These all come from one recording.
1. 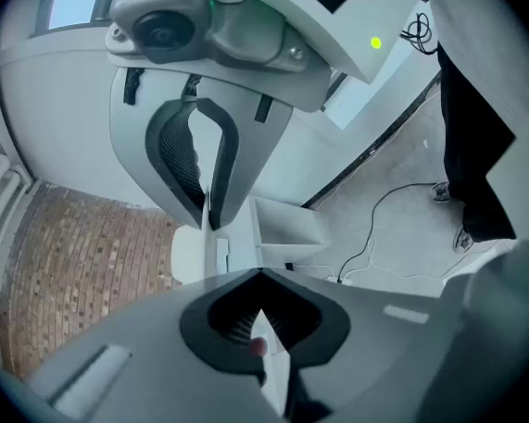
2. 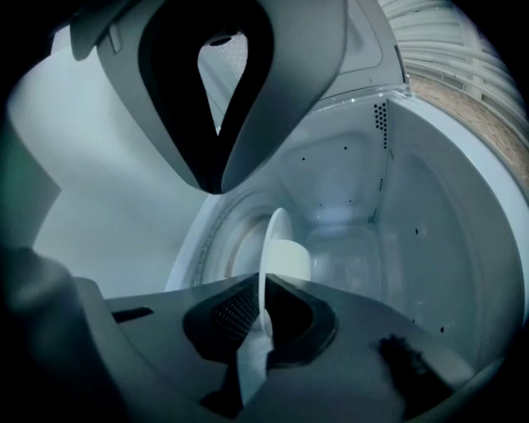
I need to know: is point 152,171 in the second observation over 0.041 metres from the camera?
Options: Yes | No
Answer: Yes
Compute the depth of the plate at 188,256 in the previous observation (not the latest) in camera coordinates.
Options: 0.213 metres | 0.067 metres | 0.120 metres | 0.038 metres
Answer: 0.120 metres
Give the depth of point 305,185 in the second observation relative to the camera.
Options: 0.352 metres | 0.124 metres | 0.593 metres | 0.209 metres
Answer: 0.209 metres
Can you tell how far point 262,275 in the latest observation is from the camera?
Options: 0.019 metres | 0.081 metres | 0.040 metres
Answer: 0.081 metres
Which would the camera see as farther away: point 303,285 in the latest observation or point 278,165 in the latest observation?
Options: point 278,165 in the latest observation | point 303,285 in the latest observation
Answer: point 278,165 in the latest observation
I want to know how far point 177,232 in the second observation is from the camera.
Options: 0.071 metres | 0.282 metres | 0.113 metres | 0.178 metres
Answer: 0.113 metres
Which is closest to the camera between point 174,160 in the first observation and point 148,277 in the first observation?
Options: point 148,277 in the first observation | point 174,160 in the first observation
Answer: point 174,160 in the first observation
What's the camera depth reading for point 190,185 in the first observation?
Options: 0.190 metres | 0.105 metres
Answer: 0.105 metres
